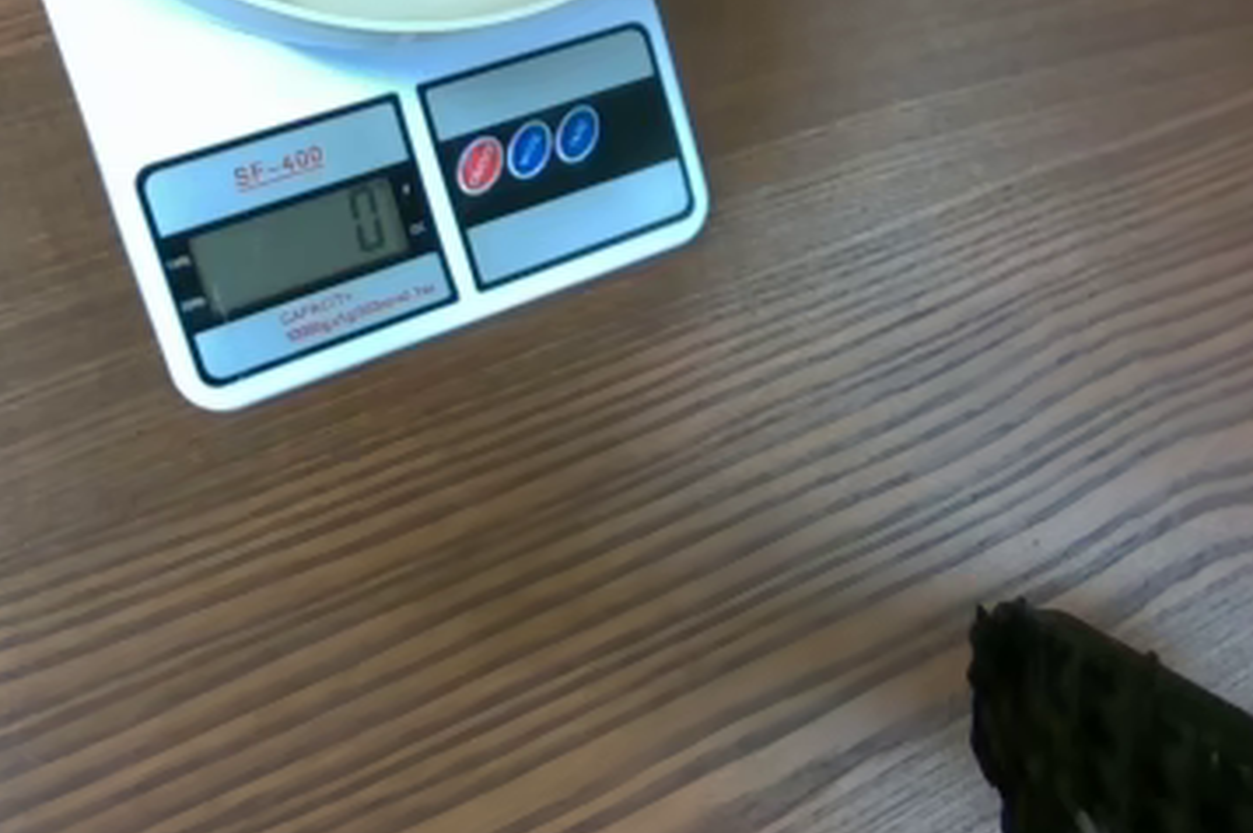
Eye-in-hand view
Does the display measure less than 0.84 cm from side to side?
no
Please estimate the real-world length of the display, taking its longest visible dimension. (Unit: centimeters) Roughly is fine. Use a full sentence.
Lengthwise, the display comes in at around 5 cm.
What's the camera's distance to the display? (Unit: centimeters) Roughly is fine. Use a full sentence.
Along the camera's viewing axis, the display is 28 cm out.
